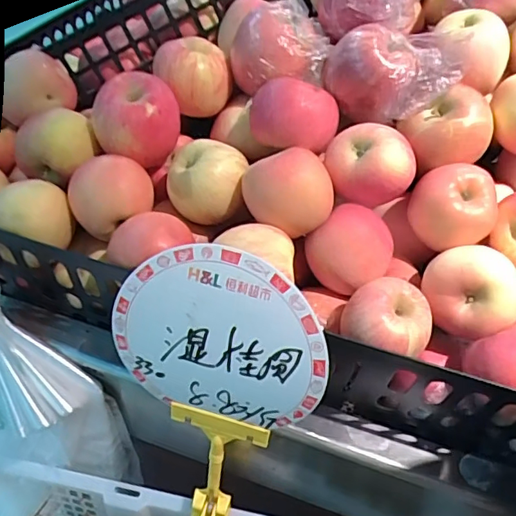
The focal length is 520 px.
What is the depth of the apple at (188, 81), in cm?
49.9
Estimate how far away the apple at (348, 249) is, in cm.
44.0
